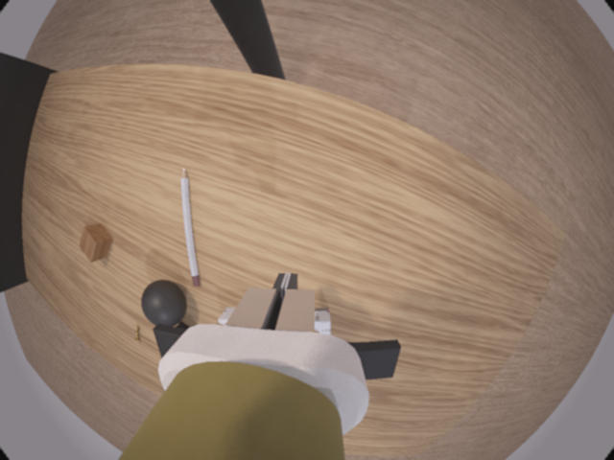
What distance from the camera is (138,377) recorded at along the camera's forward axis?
29.0cm

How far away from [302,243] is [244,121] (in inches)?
5.59

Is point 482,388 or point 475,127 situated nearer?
point 482,388

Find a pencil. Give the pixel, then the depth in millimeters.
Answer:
[189,229], 232 millimeters

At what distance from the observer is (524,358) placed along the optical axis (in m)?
1.042

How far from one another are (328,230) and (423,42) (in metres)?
1.216

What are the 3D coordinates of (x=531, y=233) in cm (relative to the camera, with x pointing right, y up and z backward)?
(31.6, -0.5, -22.1)

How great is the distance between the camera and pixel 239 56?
0.848 m

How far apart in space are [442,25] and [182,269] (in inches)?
60.26

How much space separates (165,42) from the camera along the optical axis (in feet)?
2.730

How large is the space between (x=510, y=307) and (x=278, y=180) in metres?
0.366

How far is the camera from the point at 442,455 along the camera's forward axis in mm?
1254

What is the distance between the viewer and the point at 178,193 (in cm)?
23.4

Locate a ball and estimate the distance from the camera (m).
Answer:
(164,303), 0.204 m

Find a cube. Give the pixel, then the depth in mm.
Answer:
[95,241], 214 mm

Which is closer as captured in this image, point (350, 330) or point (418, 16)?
point (350, 330)

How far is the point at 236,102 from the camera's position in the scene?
0.216 metres

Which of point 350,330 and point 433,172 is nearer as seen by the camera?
point 433,172

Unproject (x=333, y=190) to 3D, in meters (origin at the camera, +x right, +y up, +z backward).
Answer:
(0.026, 0.039, -0.227)

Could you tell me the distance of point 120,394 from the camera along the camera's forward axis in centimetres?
127.4
